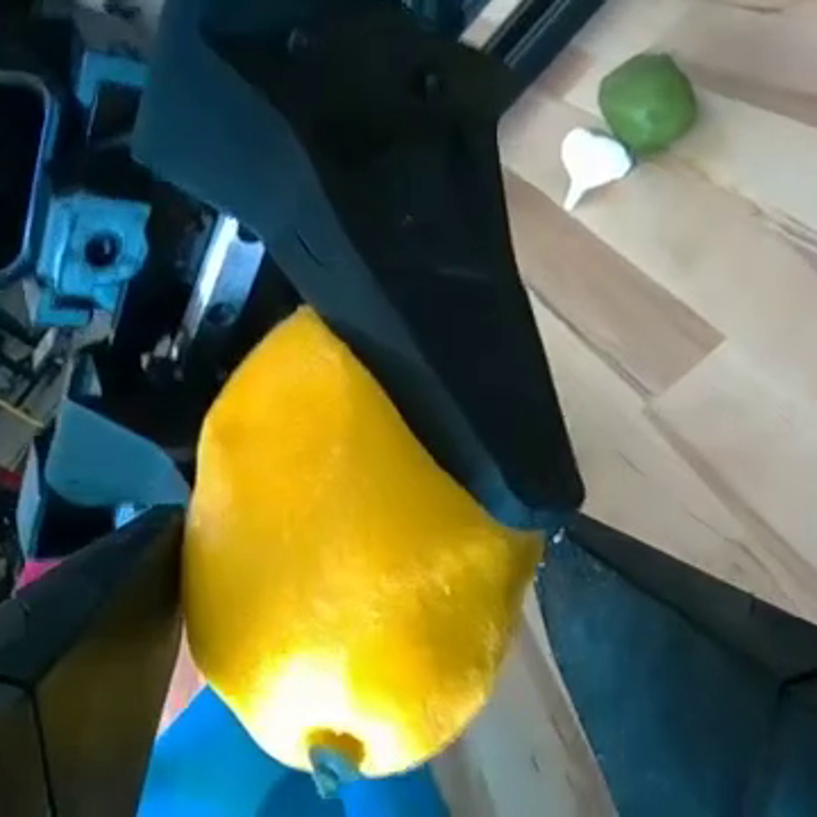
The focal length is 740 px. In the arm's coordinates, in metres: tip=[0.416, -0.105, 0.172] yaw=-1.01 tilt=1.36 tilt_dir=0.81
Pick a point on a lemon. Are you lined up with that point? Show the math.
Lemon: at (355, 575)
Going straight down, the gripper lands at: (370, 542)
Offset right in the image ≈ 0.014 m (as if seen from straight overhead; perspective puts the point's pixel left of the landing spot)
Offset up in the image ≈ -0.025 m
Image right, in the arm's axes = (cos(yaw), sin(yaw)) = (cos(-1.01), sin(-1.01)) = (0.532, -0.847)
Image up, in the arm's axes = (-sin(yaw), cos(yaw)) = (0.847, 0.532)
Move = offset right × image right + offset up × image up = 0.014 × (0.532, -0.847) + (-0.025) × (0.847, 0.532) = (-0.014, -0.025) m
Goal = tip + move = (0.416, -0.105) + (-0.014, -0.025) = (0.402, -0.130) m
Length of the move = √((-0.014)² + (-0.025)²) = 0.029 m
Lined up (within 0.02 m)? 0.029 ≥ 0.02, so no
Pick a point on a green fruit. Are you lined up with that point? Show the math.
Green fruit: at (647, 94)
Going straight down, the gripper lands at: (370, 542)
Offset right in the image ≈ 0.091 m
Offset up in the image ≈ 0.305 m
Image right, in the arm's axes = (cos(yaw), sin(yaw)) = (cos(-1.01), sin(-1.01)) = (0.532, -0.847)
Image up, in the arm's axes = (-sin(yaw), cos(yaw)) = (0.847, 0.532)
Move = offset right × image right + offset up × image up = 0.091 × (0.532, -0.847) + 0.305 × (0.847, 0.532) = (0.307, 0.085) m
Goal = tip + move = (0.416, -0.105) + (0.307, 0.085) = (0.723, -0.020) m
Length of the move = √(0.307² + 0.085²) = 0.319 m
Lined up (within 0.02 m)? 0.319 ≥ 0.02, so no
